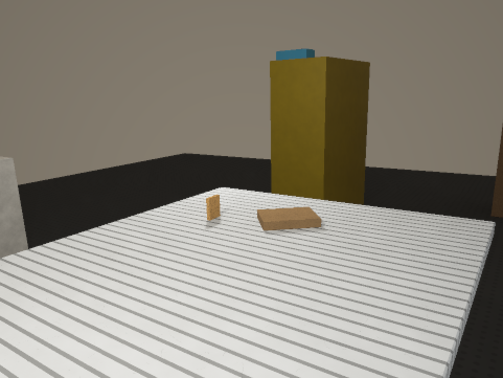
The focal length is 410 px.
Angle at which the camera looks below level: 13°
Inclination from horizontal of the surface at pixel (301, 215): 1°
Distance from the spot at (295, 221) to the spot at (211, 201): 0.201 metres
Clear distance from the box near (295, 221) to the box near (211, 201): 0.090 metres
